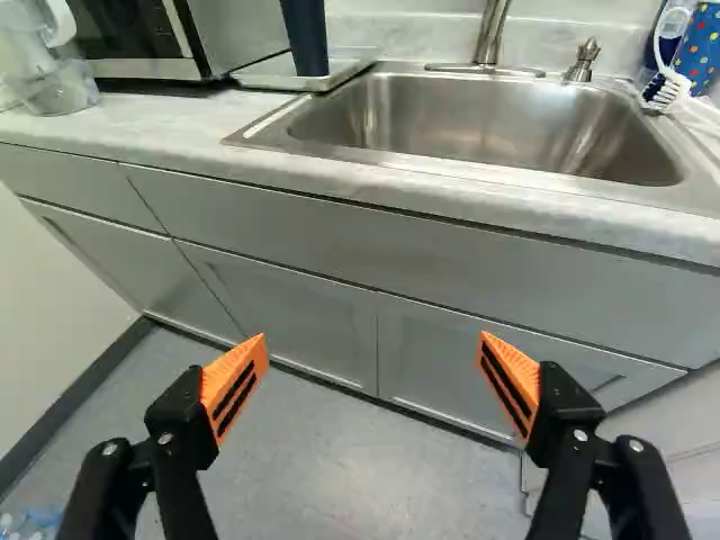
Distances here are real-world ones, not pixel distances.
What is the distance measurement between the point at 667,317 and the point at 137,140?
764 mm

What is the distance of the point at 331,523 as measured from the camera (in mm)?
739

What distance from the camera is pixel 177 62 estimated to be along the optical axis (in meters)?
0.467

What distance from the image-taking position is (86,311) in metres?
0.816

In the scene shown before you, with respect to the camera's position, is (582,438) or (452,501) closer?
(582,438)

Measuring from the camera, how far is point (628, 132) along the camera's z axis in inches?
16.96

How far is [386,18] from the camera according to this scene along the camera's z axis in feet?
1.994

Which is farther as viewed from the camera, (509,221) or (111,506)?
(509,221)

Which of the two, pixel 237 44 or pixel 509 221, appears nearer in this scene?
pixel 509 221

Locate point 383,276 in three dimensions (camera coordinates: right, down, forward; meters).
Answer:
(0.019, -0.007, 0.388)

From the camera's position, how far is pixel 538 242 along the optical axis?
11.04 inches

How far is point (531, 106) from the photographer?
529 millimetres

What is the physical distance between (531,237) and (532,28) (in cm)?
56.3

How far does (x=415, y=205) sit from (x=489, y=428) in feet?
2.328

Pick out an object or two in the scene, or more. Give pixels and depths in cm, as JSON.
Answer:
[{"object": "bench", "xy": [170, 128], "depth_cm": 43.0}, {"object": "sink", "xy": [473, 128], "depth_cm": 58.7}]

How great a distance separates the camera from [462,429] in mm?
827

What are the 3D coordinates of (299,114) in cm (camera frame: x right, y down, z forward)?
(-11.7, -27.8, 44.6)

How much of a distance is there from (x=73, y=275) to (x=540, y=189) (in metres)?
1.146
